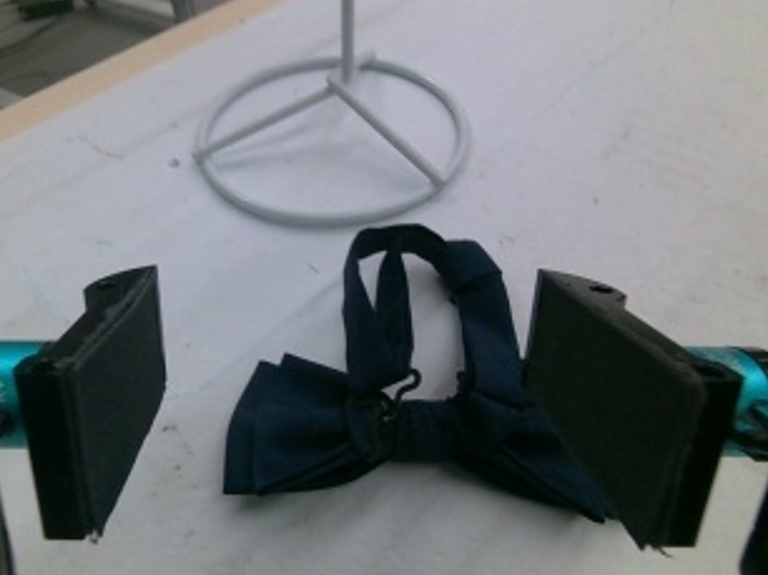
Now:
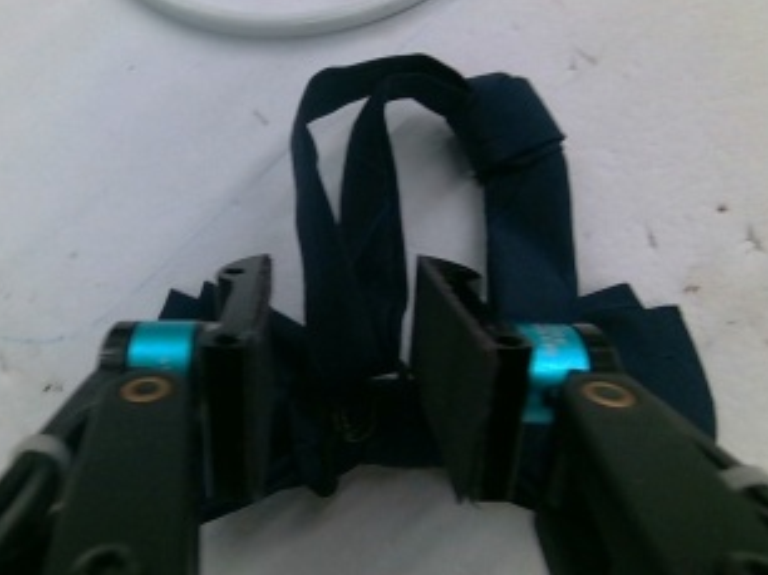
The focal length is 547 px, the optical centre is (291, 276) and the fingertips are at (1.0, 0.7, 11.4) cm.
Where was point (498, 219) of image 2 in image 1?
[468, 316]
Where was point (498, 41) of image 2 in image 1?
[456, 230]
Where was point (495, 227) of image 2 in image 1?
[467, 321]
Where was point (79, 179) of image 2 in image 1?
[193, 301]
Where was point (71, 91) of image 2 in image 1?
[189, 252]
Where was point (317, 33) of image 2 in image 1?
[347, 224]
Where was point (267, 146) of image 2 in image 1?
[318, 284]
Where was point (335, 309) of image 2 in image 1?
[370, 351]
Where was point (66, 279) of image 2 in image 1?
[182, 360]
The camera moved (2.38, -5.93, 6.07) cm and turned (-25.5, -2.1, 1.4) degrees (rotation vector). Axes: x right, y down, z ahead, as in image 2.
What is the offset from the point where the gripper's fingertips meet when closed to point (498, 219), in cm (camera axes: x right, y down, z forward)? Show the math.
Same point in image 1: (468, 316)
Lens distortion: small
Corrected for the turn = (468, 316) rotated by (25.5, 2.1, -1.4) degrees = (502, 56)
Parallax in y = 56 - 219 = -163 px
Pixels from centre = 56 - 276 = -220 px
Depth = (focal length * move down - pixels from centre * move ahead) / parallax = (547 * (-5.93) - (-220) * 6.07) / (-163) = (-3243.71 - (-1335.4)) / (-163) = -1908.31 / (-163) = 11.7 cm
Right of the camera = (x - centre x) * depth / focal length = (498 - 291) * 11.7 / 547 = 4.4 cm
Down from the camera = (y - centre y) * depth / focal length = (219 - 276) * 11.7 / 547 = -1.2 cm
Offset = (right, down, depth) - fingertips = (4.4, -1.2, 11.7) - (1.0, 0.7, 11.4) = (3.4, -1.9, 0.3) cm
Between the fingers? maybe
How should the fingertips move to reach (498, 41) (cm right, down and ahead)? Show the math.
Same point in image 1: (456, 230)
Lens distortion: small
Corrected for the turn = (456, 230) rotated by (25.5, 2.1, -1.4) degrees = (502, -52)
Parallax in y = -52 - 41 = -93 px
Pixels from centre = -52 - 276 = -328 px
Depth = (focal length * move down - pixels from centre * move ahead) / parallax = (547 * (-5.93) - (-328) * 6.07) / (-93) = (-3243.71 - (-1990.96)) / (-93) = -1252.75 / (-93) = 13.5 cm
Right of the camera = (x - centre x) * depth / focal length = (498 - 291) * 13.5 / 547 = 5.1 cm
Down from the camera = (y - centre y) * depth / focal length = (41 - 276) * 13.5 / 547 = -5.8 cm
Offset = (right, down, depth) - fingertips = (5.1, -5.8, 13.5) - (1.0, 0.7, 11.4) = (4.1, -6.5, 2.1) cm
Between the fingers? no
